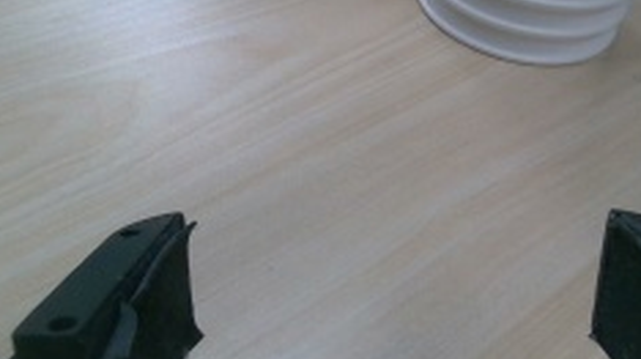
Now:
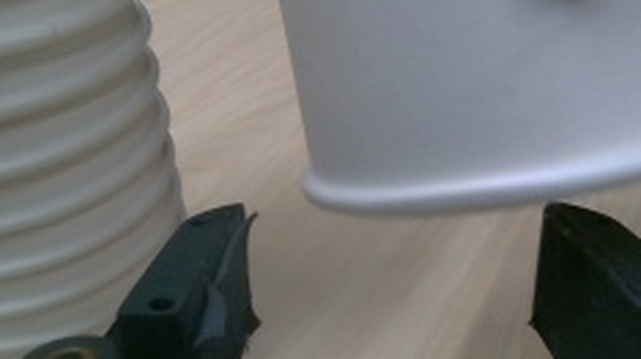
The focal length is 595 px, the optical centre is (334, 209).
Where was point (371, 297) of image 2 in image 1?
out of view
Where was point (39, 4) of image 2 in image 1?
out of view
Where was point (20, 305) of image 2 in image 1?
out of view
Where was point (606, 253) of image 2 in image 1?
on the gripper
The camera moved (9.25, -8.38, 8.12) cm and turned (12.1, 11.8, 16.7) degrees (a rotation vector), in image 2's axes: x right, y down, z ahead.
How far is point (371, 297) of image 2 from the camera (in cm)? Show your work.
Match in image 1: out of view, so can't triangulate
Depth ≈ 21.7 cm
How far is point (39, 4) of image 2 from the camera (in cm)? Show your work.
Match in image 1: out of view, so can't triangulate
Depth ≈ 11.2 cm
